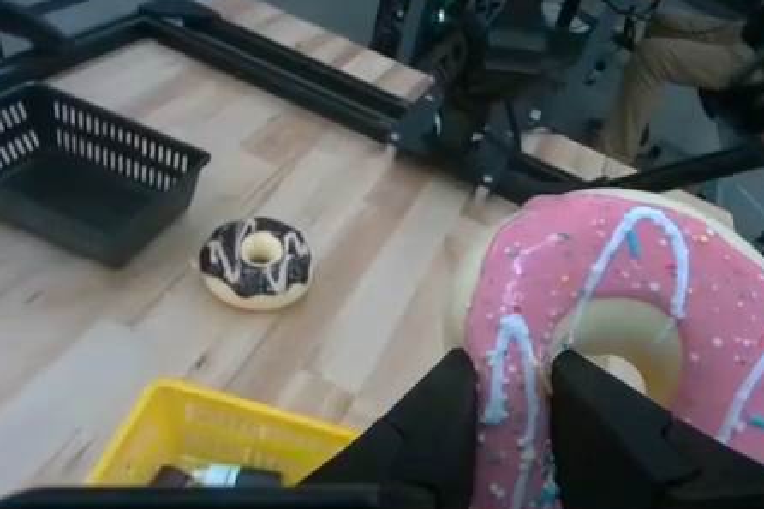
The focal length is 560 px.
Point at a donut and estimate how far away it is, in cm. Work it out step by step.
Position in the image: (256, 252)
Edge pixels: (199, 263), (310, 263)
Apparent size = 310 - 199 = 111 px
Physical size ≈ 7.8 cm
Depth = focal length × physical size / apparent size = 560 × 7.8 / 111 = 39.4 cm
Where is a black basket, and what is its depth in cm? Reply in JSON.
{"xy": [38, 158], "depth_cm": 44.4}
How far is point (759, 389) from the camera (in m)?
0.099
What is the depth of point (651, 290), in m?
0.100
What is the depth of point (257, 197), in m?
0.496
